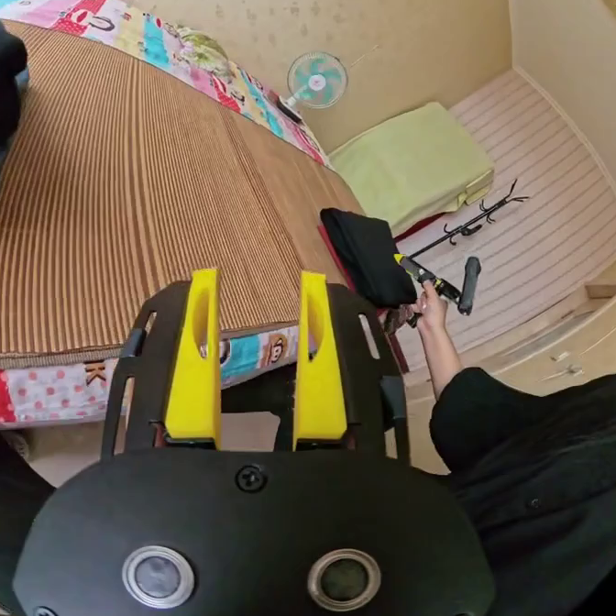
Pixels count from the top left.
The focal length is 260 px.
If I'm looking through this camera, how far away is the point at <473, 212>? 199.1 cm.
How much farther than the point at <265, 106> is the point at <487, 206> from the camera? 91.9 cm.
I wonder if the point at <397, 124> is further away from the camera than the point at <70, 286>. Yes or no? Yes.
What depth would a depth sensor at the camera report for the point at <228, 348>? 35.0 cm.
